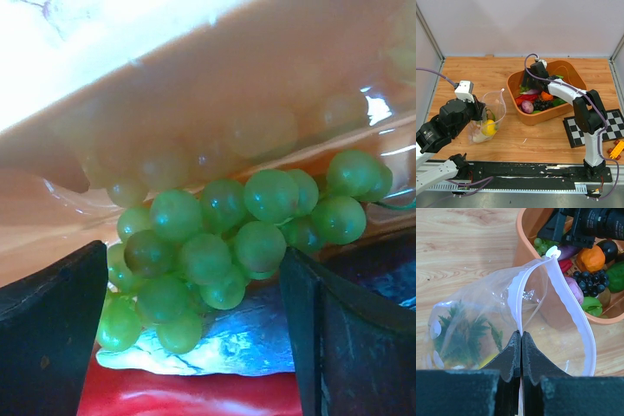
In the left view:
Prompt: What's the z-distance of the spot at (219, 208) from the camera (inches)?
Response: Somewhere near 5.1 in.

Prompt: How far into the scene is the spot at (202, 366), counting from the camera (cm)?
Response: Estimated at 15.5 cm.

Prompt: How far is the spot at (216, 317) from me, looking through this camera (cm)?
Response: Looks like 15.2 cm.

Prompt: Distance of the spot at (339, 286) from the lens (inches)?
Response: Roughly 3.8 in from the viewpoint.

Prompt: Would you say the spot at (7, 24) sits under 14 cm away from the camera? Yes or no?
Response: no

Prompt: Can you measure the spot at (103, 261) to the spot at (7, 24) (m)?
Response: The distance is about 0.217 m.

